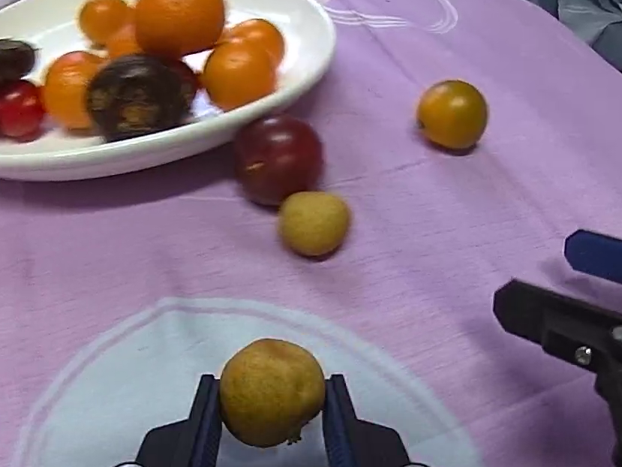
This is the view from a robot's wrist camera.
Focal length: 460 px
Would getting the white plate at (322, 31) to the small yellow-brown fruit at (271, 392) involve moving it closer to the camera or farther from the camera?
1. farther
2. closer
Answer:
2. closer
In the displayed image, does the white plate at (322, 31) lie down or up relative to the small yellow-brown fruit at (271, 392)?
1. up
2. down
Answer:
1. up
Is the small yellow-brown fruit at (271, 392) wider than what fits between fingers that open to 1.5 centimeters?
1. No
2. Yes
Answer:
2. Yes
